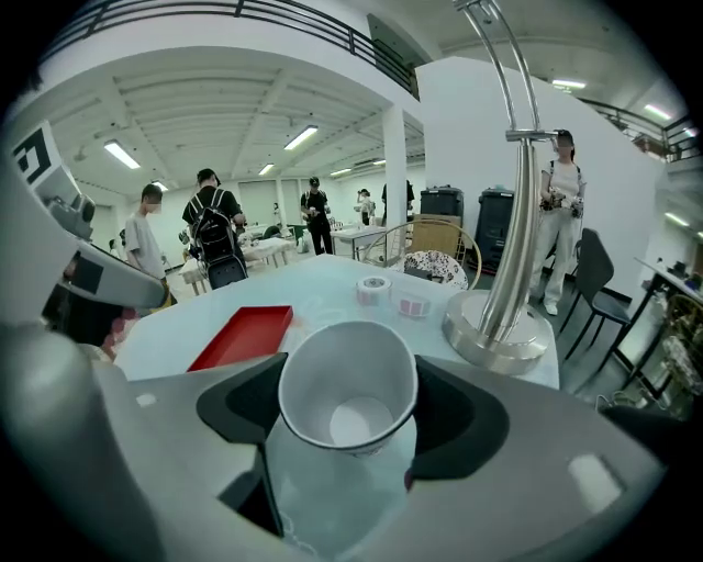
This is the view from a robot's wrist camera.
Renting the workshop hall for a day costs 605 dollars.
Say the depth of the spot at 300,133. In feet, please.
7.8 ft.
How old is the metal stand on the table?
The photo can't show how old the metal stand is.
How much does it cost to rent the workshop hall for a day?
It costs 605 dollars.
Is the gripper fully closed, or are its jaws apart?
Open, with jaws apart around a cup
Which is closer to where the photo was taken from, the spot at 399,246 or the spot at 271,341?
The spot at 271,341.
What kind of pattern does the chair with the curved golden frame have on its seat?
It has a white surface scattered with dark speckles or spots.
